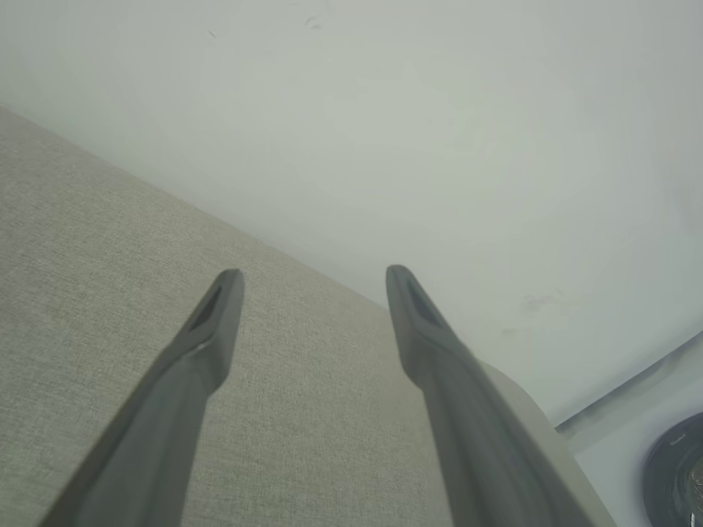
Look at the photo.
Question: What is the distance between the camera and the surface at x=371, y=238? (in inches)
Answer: 27.2 inches.

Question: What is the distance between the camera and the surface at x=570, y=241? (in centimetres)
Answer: 78.6 centimetres.

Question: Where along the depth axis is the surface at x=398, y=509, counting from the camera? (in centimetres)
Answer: 27.2 centimetres.

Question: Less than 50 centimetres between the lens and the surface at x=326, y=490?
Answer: Yes.

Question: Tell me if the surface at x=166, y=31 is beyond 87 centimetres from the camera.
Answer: No.

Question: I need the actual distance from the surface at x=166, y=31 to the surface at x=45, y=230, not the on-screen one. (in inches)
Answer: 14.2 inches.

